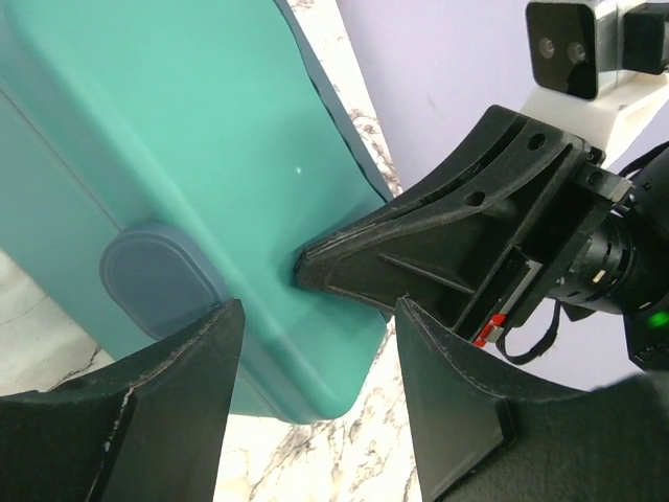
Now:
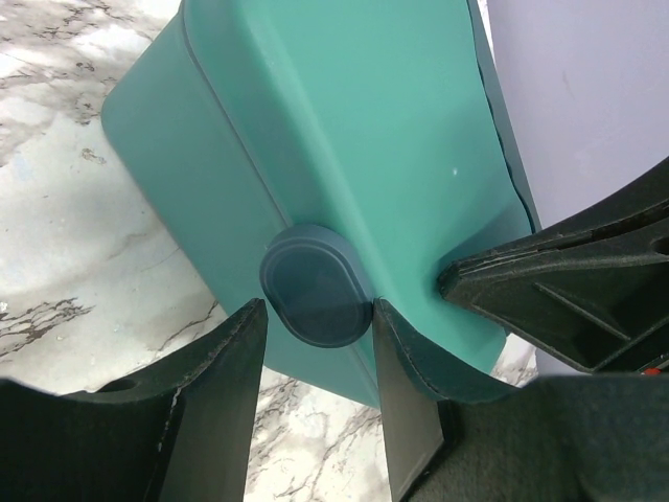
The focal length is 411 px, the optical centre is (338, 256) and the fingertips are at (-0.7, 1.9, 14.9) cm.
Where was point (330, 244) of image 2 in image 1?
[165, 235]
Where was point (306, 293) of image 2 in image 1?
[151, 287]
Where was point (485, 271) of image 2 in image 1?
[330, 250]
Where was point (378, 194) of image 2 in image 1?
[211, 190]
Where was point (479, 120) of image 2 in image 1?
[320, 127]
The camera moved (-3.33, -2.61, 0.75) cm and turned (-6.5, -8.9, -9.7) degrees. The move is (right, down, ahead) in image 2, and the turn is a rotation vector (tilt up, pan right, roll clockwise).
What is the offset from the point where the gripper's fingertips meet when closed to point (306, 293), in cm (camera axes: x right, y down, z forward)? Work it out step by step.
In image 1: (151, 287)
Lens distortion: small
With the camera's turn undone = (151, 287) rotated by (6.5, 8.9, 9.7) degrees = (224, 215)
Disparity in x = 224 - 306 = -82 px
Pixels from centre = 224 - 338 = -114 px
Depth = (focal length * move right - pixels from centre * move ahead) / disparity = (411 * (-3.33) - (-114) * 0.75) / (-82) = (-1368.63 - (-85.5)) / (-82) = -1283.13 / (-82) = 15.6 cm
Right of the camera = (x - centre x) * depth / focal length = (306 - 338) * 15.6 / 411 = -1.2 cm
Down from the camera = (y - centre y) * depth / focal length = (293 - 256) * 15.6 / 411 = 1.4 cm
Offset = (right, down, depth) - fingertips = (-1.2, 1.4, 15.6) - (-0.7, 1.9, 14.9) = (-0.5, -0.5, 0.7) cm
Is that point where the fingertips would close? maybe
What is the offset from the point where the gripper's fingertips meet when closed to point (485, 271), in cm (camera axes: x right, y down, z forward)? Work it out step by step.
In image 1: (330, 250)
Lens distortion: small
With the camera's turn undone = (330, 250) rotated by (6.5, 8.9, 9.7) degrees = (399, 207)
Disparity in x = 399 - 485 = -86 px
Pixels from centre = 399 - 338 = 61 px
Depth = (focal length * move right - pixels from centre * move ahead) / disparity = (411 * (-3.33) - 61 * 0.75) / (-86) = (-1368.63 - 45.75) / (-86) = -1414.38 / (-86) = 16.4 cm
Right of the camera = (x - centre x) * depth / focal length = (485 - 338) * 16.4 / 411 = 5.9 cm
Down from the camera = (y - centre y) * depth / focal length = (271 - 256) * 16.4 / 411 = 0.6 cm
Offset = (right, down, depth) - fingertips = (5.9, 0.6, 16.4) - (-0.7, 1.9, 14.9) = (6.6, -1.3, 1.5) cm
Is that point where the fingertips would close? no
